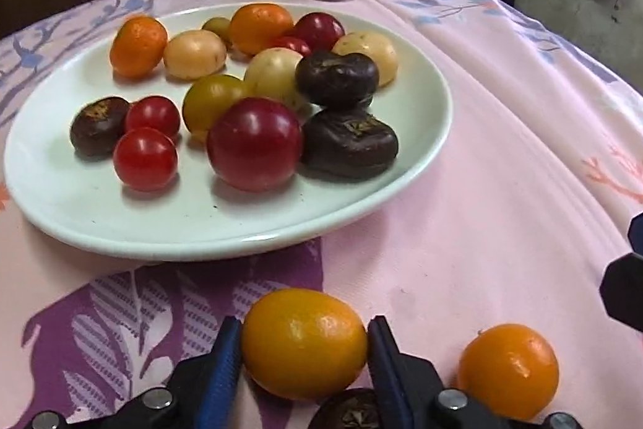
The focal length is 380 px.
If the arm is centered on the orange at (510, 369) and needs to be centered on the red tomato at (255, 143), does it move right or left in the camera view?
left
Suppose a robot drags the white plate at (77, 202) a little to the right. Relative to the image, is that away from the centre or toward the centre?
toward the centre
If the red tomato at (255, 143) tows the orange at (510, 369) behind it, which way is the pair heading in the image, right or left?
left
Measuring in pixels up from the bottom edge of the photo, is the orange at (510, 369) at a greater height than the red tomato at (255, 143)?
no
